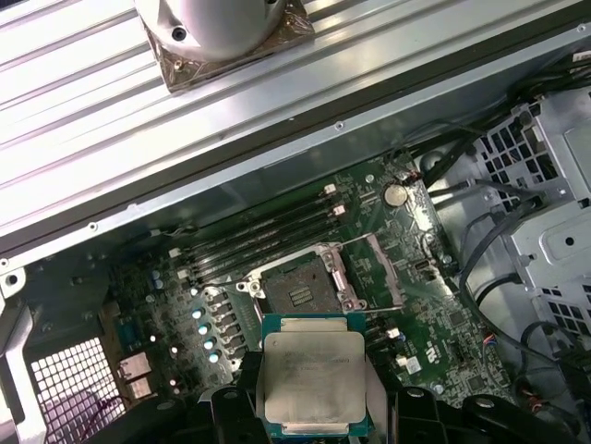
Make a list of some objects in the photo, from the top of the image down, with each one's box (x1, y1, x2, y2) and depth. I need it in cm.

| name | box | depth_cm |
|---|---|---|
| silver metal round part | [135, 0, 287, 62] | 32.5 |
| black cable | [408, 60, 591, 189] | 25.3 |
| silver metal round part | [419, 151, 443, 175] | 35.2 |
| green motherboard | [112, 157, 508, 406] | 33.1 |
| black cable | [428, 179, 534, 198] | 31.9 |
| silver metal round part | [383, 184, 408, 207] | 33.0 |
| black cable | [476, 273, 521, 306] | 33.0 |
| black cable | [519, 321, 582, 374] | 31.0 |
| silver metal round part | [407, 388, 424, 398] | 11.4 |
| silver metal round part | [476, 398, 494, 409] | 10.8 |

